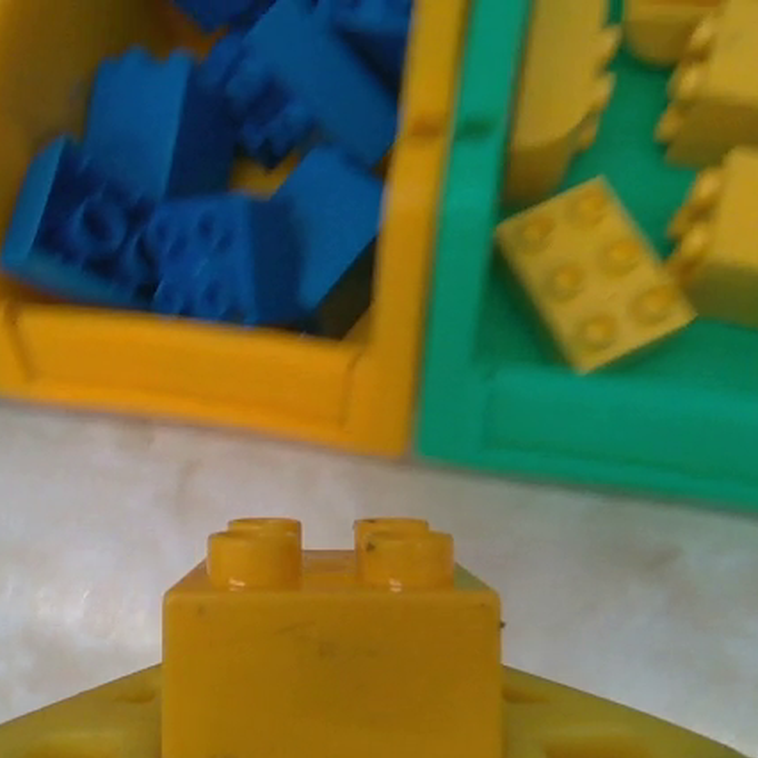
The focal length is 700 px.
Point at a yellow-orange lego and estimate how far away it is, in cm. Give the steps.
Pixel: (605, 298)
Edge pixels: (550, 202), (637, 347)
Size in the image = sqrt((637 - 550)^2 + (347 - 202)^2) = 169 px
Real size ≈ 4.6 cm
Distance = focal length * real size / size in the image = 700 * 4.6 / 169 = 19.1 cm
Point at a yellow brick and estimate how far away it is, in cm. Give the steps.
Pixel: (333, 677)
Edge pixels: (162, 686), (500, 686)
Size in the image = 500 - 162 = 338 px
Real size ≈ 3.1 cm
Distance = focal length * real size / size in the image = 700 * 3.1 / 338 = 6.4 cm
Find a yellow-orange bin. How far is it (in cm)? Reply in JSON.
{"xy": [20, 61], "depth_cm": 17.7}
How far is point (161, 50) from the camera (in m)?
0.231
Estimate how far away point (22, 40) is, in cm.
17.6
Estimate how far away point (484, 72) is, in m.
0.140
